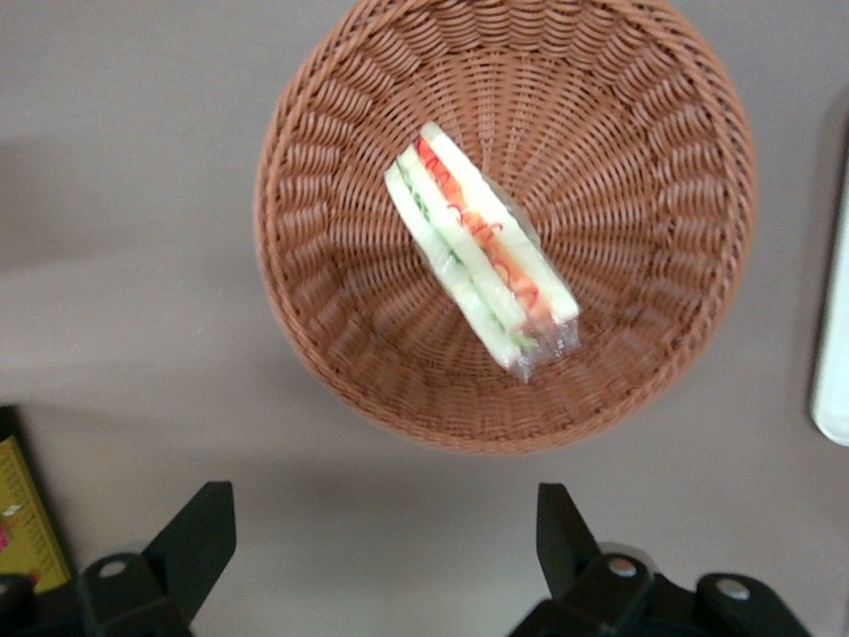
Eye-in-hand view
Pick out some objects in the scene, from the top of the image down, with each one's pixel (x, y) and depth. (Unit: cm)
- brown wicker basket: [624, 138]; 31.9 cm
- wrapped sandwich: [472, 238]; 26.3 cm

